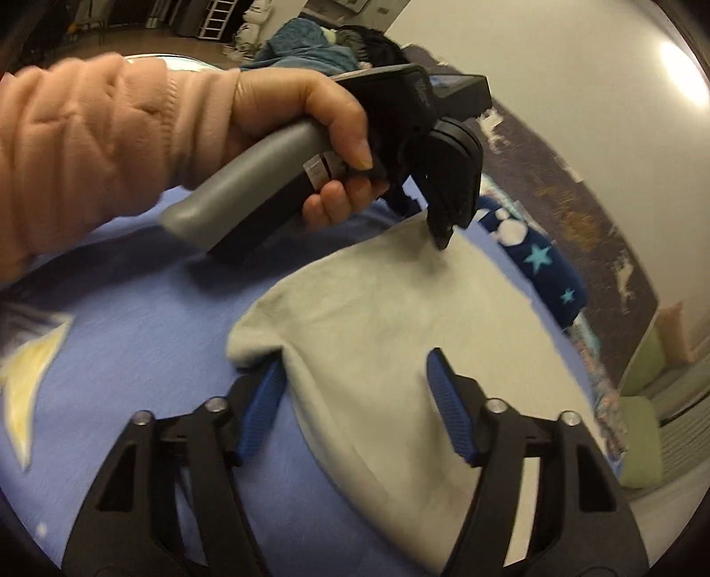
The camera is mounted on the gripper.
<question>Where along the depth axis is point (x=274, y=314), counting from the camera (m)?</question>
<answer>Around 0.110 m.</answer>
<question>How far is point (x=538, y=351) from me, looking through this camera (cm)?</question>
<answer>I'd estimate 23.5 cm.</answer>
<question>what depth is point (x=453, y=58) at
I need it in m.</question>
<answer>Around 1.049 m.</answer>
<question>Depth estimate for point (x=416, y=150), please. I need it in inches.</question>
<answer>Somewhere near 5.1 in.</answer>
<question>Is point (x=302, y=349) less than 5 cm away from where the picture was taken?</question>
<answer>no</answer>
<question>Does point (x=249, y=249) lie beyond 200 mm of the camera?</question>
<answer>no</answer>
